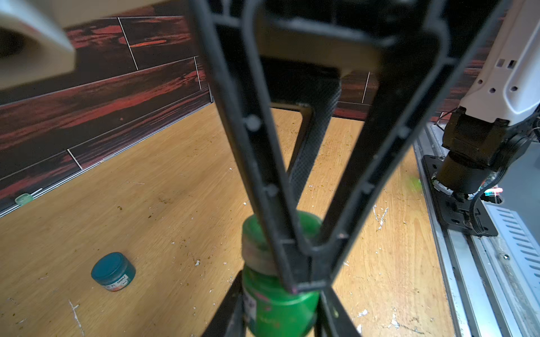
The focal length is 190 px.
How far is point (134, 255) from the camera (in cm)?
27.4
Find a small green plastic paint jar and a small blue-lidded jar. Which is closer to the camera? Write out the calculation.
Small green plastic paint jar: pixel (280, 312), depth ~ 6.5 cm
Small blue-lidded jar: pixel (113, 270), depth ~ 22.4 cm
Compare the depths: 6.5 < 22.4
Answer: small green plastic paint jar
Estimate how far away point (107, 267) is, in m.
0.226
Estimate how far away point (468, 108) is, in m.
0.270
